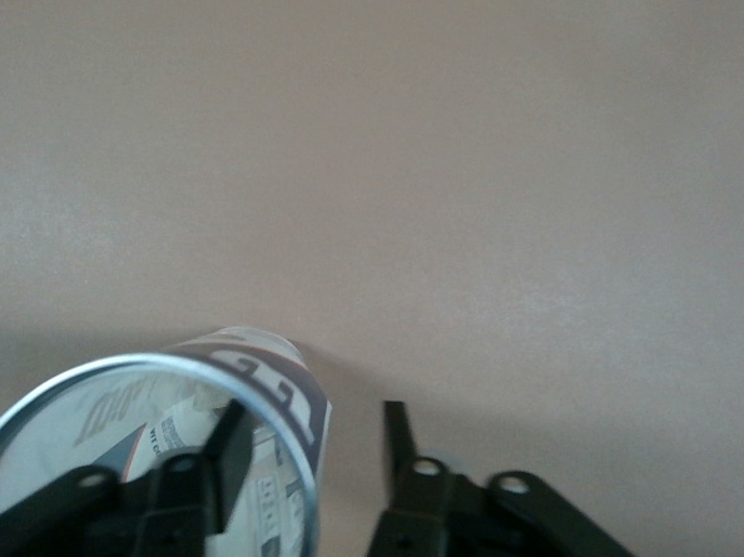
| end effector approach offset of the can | 2 centimetres |
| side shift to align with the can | left by 8 centimetres |
